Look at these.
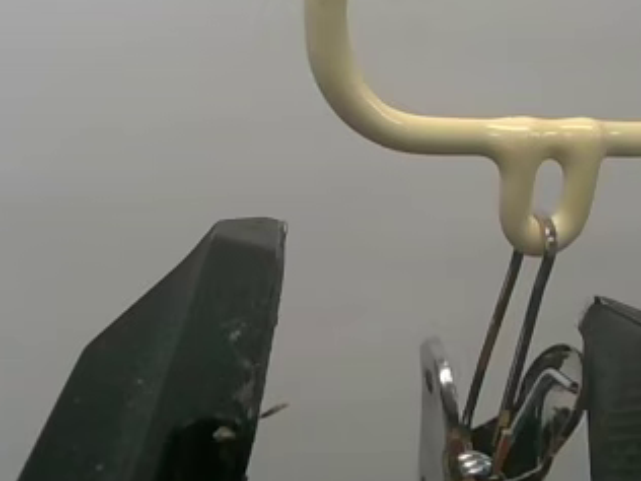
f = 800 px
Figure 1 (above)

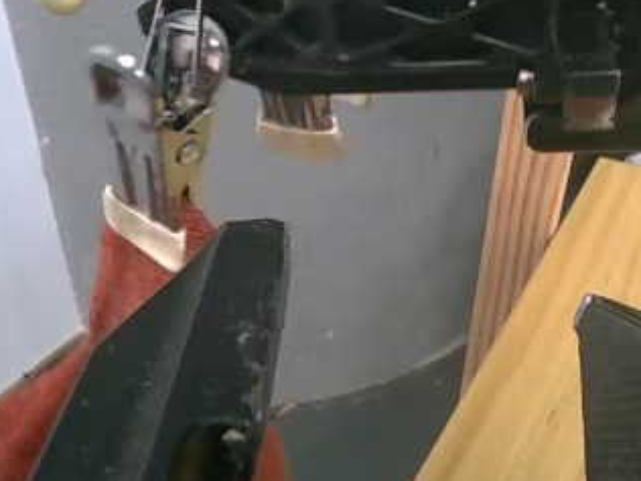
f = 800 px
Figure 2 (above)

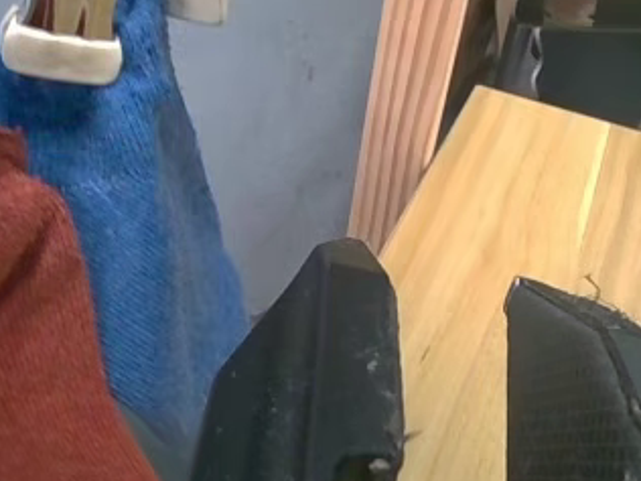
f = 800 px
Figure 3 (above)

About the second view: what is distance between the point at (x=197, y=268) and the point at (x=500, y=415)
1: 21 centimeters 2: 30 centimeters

2

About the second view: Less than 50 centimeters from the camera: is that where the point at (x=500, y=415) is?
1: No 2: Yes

2

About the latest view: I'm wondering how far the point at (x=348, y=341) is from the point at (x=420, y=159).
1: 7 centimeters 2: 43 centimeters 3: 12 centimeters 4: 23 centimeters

2

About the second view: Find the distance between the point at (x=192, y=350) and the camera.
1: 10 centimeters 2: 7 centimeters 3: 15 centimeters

2

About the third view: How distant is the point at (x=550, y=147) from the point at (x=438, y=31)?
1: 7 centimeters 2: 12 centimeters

2

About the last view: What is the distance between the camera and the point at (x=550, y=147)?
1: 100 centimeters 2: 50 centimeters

2

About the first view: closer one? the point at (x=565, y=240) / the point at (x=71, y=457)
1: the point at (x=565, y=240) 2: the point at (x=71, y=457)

2

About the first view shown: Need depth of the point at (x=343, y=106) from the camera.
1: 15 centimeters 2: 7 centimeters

1

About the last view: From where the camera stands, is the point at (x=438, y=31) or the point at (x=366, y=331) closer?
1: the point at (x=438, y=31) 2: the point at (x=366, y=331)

2

